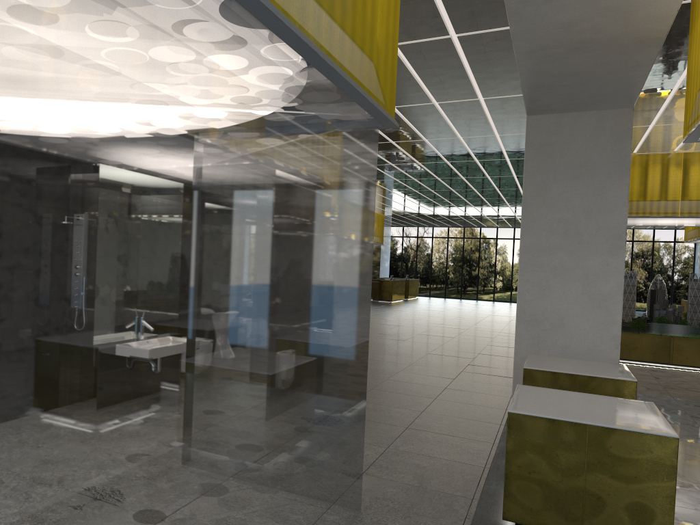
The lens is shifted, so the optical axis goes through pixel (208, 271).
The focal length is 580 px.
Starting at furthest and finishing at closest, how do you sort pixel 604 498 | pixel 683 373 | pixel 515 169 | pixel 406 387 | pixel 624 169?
pixel 515 169 > pixel 683 373 > pixel 406 387 > pixel 624 169 > pixel 604 498

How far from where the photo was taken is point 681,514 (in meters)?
6.14

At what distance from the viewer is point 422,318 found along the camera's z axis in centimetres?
2803

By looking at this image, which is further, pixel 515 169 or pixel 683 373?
pixel 515 169

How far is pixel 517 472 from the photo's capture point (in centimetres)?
551

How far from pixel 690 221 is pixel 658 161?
2294 mm

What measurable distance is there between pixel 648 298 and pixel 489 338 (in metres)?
5.19

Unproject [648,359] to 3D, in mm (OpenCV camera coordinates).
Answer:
(12411, 2479, 16463)

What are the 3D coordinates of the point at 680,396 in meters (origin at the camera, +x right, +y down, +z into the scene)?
(9.95, 2.63, 12.31)

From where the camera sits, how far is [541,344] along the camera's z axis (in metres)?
10.7

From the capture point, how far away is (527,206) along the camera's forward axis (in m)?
10.8

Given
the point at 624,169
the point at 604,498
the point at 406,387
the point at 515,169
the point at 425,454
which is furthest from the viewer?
the point at 515,169

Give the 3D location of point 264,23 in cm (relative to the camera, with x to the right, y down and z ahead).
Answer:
(33, -145, 340)

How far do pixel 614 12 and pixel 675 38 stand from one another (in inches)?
117

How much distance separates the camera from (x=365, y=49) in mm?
4867

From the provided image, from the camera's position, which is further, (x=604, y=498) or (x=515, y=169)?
(x=515, y=169)

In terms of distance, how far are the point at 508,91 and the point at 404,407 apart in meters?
6.32

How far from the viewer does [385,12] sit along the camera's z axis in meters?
5.34

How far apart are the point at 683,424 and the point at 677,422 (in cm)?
12

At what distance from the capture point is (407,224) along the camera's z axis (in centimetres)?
4745

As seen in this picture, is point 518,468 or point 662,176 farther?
point 662,176

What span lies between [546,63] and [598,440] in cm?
538

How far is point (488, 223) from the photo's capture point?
4309cm
